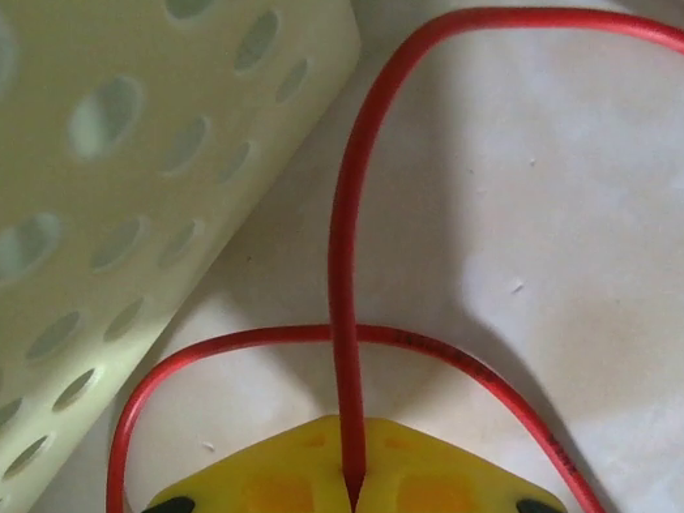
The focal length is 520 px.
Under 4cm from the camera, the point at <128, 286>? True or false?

false

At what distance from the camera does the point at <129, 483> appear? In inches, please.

4

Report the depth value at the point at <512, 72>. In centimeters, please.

9

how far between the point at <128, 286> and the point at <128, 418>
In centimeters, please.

4

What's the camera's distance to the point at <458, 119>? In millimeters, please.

94

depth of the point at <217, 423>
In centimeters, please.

10

